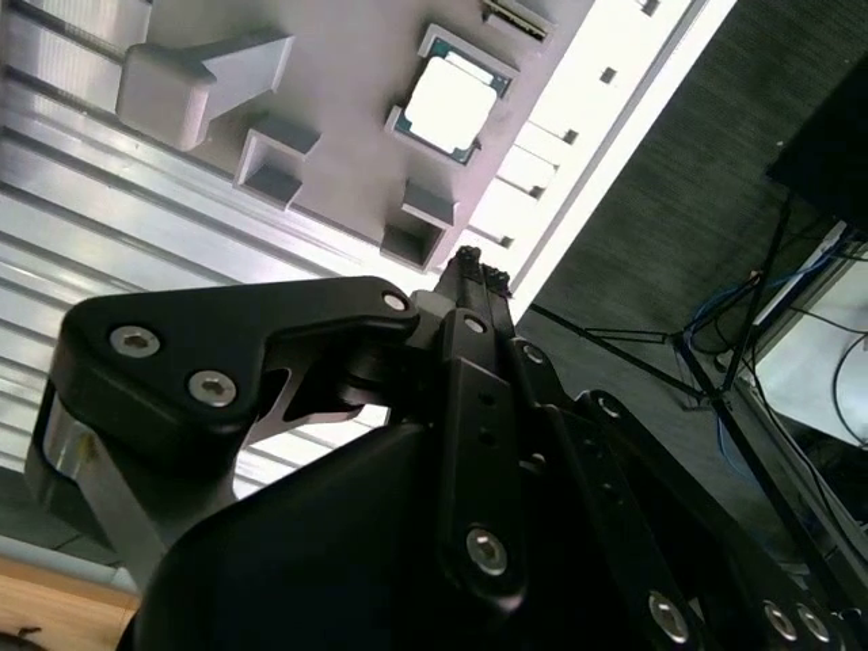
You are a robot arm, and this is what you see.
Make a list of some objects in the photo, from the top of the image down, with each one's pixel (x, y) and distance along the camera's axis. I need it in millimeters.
white square chip: [450, 103]; 305 mm
black tripod stand: [705, 393]; 1050 mm
black tripod stand: [494, 506]; 71 mm

